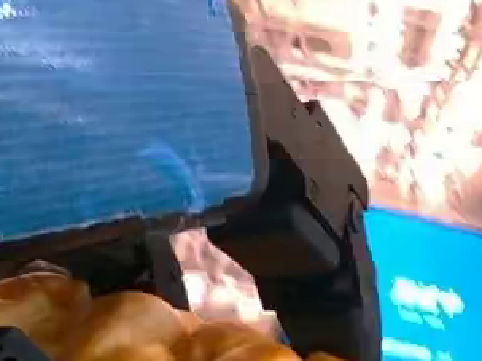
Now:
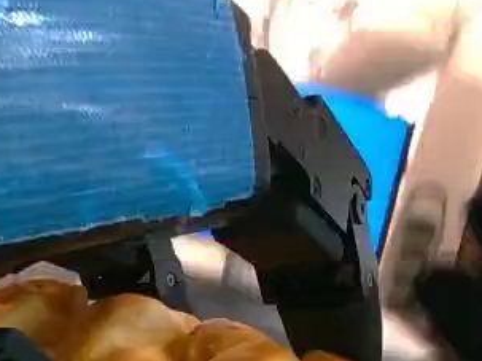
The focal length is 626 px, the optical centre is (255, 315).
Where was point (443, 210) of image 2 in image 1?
out of view
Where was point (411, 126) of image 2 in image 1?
out of view
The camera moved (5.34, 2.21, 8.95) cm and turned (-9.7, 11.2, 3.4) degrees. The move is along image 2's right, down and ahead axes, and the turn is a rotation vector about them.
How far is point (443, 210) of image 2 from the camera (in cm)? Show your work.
In image 1: out of view, so can't triangulate
Depth ≈ 452.8 cm
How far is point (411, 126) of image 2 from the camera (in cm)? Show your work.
In image 1: out of view, so can't triangulate
Depth ≈ 132.1 cm
